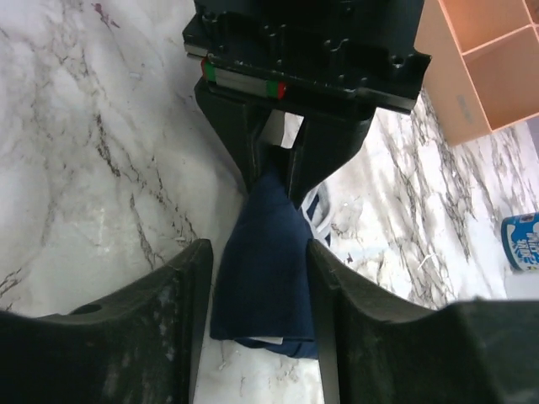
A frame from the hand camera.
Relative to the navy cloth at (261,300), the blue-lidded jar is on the right in the image.
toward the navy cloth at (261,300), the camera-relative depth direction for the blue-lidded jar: closer
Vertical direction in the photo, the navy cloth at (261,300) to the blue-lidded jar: up.
